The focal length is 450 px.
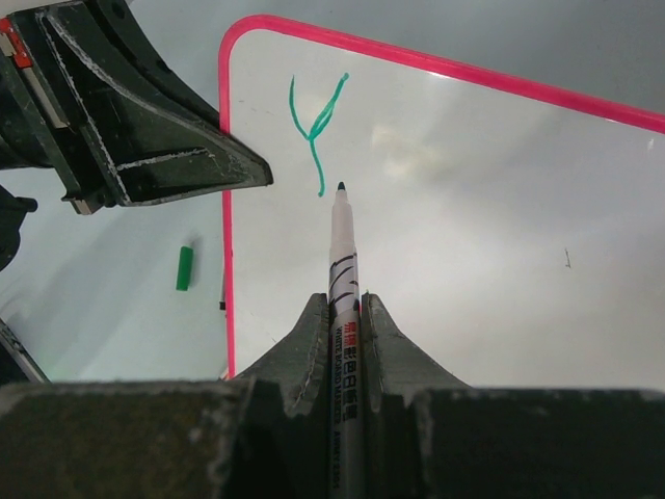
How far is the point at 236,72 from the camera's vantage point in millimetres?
220

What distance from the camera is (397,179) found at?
8.68 inches

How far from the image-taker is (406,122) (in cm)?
20.2

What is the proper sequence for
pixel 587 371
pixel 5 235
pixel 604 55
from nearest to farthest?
pixel 587 371, pixel 5 235, pixel 604 55

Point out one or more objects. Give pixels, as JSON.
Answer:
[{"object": "whiteboard marker", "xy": [340, 261]}]

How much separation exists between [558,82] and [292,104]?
311 millimetres

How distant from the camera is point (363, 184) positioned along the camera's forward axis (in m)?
0.230

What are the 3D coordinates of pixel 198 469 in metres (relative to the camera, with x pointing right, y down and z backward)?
(-0.009, 0.015, -0.031)

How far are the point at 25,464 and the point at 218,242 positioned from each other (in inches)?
16.57

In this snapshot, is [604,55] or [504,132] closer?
[504,132]

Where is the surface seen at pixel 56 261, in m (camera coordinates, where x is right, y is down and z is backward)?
(-0.287, 0.013, -0.473)

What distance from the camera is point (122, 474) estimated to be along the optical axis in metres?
0.031

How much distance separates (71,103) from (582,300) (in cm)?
27.1

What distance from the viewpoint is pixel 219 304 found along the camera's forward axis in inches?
16.92

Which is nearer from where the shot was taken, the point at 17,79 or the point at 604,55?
the point at 17,79

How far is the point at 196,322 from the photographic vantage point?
0.431m

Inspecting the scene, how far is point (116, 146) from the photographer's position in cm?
23.8

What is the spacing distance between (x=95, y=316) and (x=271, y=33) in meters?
0.365
